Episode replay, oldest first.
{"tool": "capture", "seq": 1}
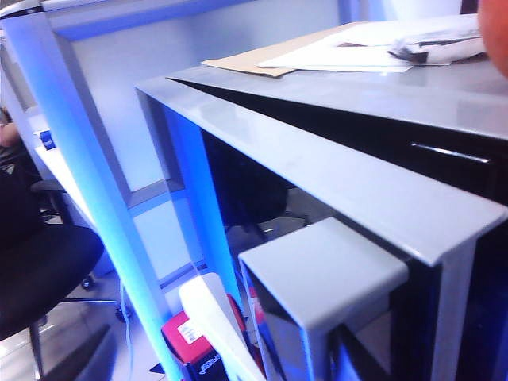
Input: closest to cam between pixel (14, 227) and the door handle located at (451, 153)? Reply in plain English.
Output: Between pixel (14, 227) and the door handle located at (451, 153), the one closer to the camera is the door handle located at (451, 153).
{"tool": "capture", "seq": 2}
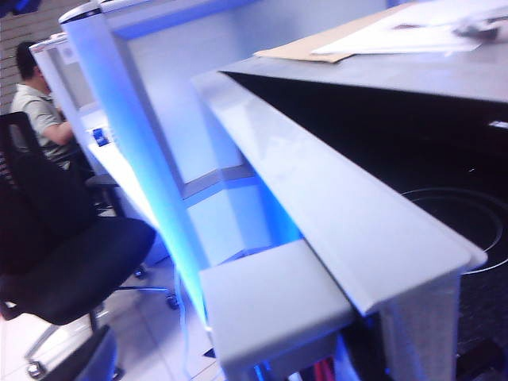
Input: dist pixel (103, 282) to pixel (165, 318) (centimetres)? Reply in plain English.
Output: A string stretched from pixel (103, 282) to pixel (165, 318) would measure 34.9 centimeters.
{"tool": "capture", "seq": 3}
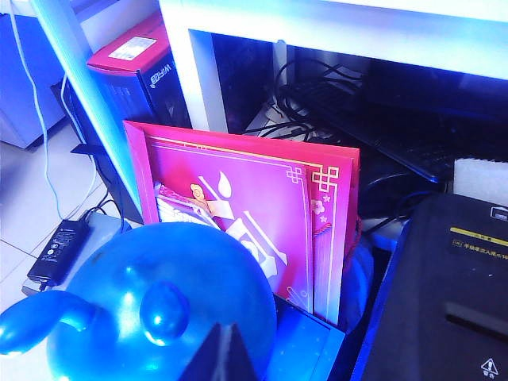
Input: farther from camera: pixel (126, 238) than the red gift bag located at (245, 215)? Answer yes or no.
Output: no
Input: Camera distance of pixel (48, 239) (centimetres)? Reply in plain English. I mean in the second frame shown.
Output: The picture puts pixel (48, 239) at a depth of 129.3 centimeters.
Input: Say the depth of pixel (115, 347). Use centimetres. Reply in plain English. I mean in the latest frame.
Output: From where the picture was taken, pixel (115, 347) is about 25.3 centimeters away.
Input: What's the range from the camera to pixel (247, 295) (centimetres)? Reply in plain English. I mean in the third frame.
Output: Along the camera's viewing axis, pixel (247, 295) is 32.7 centimeters out.
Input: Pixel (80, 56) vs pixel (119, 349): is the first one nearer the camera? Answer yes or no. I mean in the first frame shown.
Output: yes
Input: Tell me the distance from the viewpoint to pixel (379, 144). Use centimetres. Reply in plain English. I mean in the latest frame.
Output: Pixel (379, 144) appears at a camera distance of 65.6 centimeters.
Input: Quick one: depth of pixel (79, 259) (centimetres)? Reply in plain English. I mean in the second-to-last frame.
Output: The distance between the lens and pixel (79, 259) is 123.8 centimeters.
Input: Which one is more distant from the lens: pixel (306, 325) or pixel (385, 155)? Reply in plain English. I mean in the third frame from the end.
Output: As for pixel (306, 325) and pixel (385, 155), the farther away is pixel (385, 155).
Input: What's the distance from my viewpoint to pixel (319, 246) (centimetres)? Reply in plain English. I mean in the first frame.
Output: In camera coordinates, pixel (319, 246) has a depth of 10.8 centimeters.
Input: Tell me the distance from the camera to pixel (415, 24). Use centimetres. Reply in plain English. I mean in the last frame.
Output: Pixel (415, 24) lies at roughly 36.4 centimeters from the camera.
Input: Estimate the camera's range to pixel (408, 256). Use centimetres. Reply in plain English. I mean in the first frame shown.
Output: Pixel (408, 256) appears at a camera distance of 9.7 centimeters.
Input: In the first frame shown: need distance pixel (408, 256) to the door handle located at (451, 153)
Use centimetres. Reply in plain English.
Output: The straight-line distance between pixel (408, 256) and the door handle located at (451, 153) is 7.7 centimeters.
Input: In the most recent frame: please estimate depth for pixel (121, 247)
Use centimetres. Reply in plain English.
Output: From where the picture was taken, pixel (121, 247) is about 31.9 centimeters away.
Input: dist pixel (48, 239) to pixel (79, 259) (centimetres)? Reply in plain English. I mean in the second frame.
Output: Measured in 3D, the distance from pixel (48, 239) to pixel (79, 259) is 16.2 centimeters.
